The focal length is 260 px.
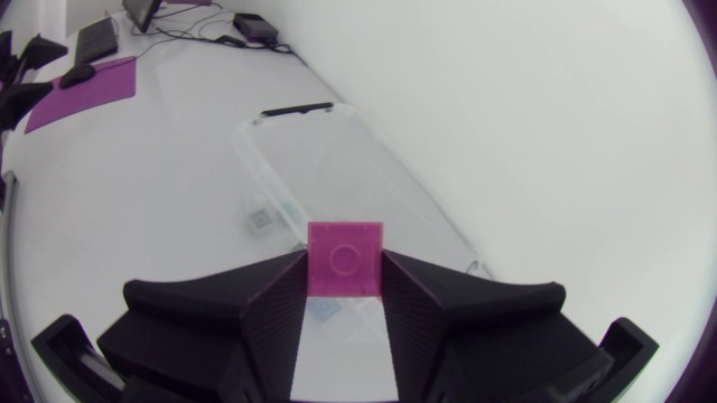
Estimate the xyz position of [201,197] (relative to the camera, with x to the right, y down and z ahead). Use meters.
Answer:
(-0.230, 0.014, 0.352)

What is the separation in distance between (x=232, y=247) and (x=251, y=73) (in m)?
0.53

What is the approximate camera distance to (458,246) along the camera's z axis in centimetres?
53.6

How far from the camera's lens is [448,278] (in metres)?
0.06

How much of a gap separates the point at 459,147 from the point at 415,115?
0.14 metres

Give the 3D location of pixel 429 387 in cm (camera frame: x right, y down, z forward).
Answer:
(2.0, 4.9, 4.6)

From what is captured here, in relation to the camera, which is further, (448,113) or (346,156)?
(448,113)

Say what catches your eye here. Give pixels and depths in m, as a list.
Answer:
- container [337, 158]: 0.383 m
- brick [345, 260]: 0.095 m

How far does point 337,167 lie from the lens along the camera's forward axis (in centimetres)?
38.7

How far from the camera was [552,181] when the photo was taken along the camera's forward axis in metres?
0.39

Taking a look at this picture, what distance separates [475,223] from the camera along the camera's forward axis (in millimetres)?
541

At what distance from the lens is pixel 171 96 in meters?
0.45

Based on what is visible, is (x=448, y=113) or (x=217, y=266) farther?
(x=448, y=113)

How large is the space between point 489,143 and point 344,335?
45.5 centimetres

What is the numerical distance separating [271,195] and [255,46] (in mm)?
795

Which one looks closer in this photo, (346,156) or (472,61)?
(346,156)

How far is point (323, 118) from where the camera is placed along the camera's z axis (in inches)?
12.96

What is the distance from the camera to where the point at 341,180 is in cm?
38.9
